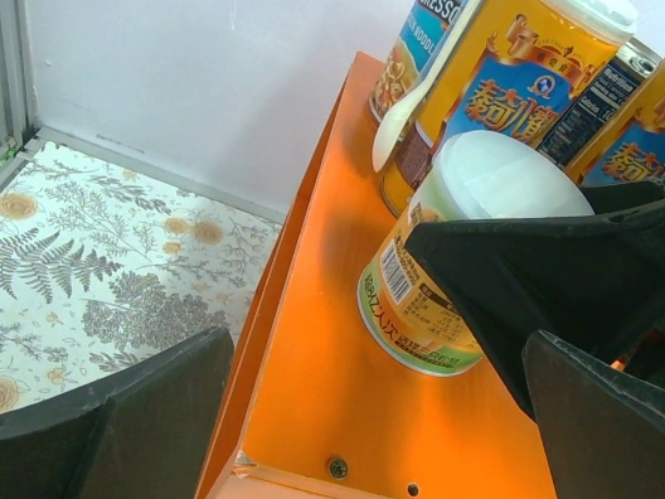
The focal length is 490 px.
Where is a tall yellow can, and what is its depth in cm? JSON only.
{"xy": [548, 28], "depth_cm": 20.0}
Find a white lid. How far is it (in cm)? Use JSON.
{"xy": [495, 178], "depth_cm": 18.5}
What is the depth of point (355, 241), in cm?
26.2
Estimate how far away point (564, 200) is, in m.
0.198
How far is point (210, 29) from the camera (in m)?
0.558
